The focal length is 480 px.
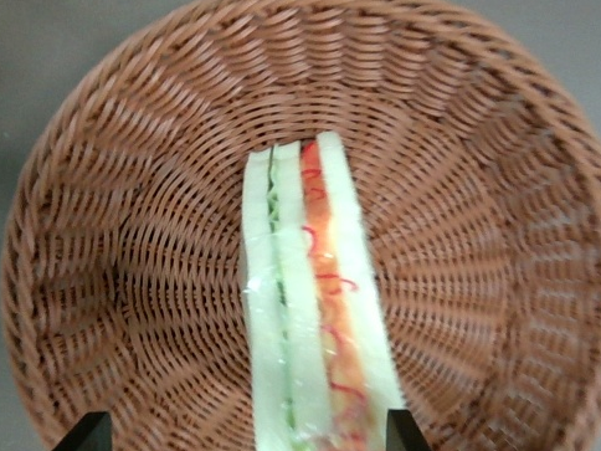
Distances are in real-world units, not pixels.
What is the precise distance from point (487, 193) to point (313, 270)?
122mm

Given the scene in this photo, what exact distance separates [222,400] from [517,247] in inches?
7.17

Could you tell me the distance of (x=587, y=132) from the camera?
212mm

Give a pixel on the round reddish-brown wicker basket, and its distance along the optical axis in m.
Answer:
(510, 169), 0.245 m

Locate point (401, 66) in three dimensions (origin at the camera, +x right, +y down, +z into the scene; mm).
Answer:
(50, -79, 236)

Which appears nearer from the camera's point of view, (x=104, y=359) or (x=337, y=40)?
(x=337, y=40)

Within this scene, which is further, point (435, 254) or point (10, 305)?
point (435, 254)

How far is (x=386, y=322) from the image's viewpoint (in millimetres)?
263

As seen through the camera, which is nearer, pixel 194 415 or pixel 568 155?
pixel 568 155

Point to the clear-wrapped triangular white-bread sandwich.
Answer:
(316, 344)

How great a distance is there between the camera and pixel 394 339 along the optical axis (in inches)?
10.42

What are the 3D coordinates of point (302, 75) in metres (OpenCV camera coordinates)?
(0.001, -0.079, 0.254)

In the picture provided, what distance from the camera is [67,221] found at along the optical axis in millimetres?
240

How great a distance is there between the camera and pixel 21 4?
270 mm

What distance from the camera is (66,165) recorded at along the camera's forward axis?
0.228 meters

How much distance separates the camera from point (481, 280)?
0.260 m

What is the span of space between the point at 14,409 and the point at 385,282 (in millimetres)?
228

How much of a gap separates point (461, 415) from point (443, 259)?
0.089 metres

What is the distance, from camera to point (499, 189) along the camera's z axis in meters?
0.256
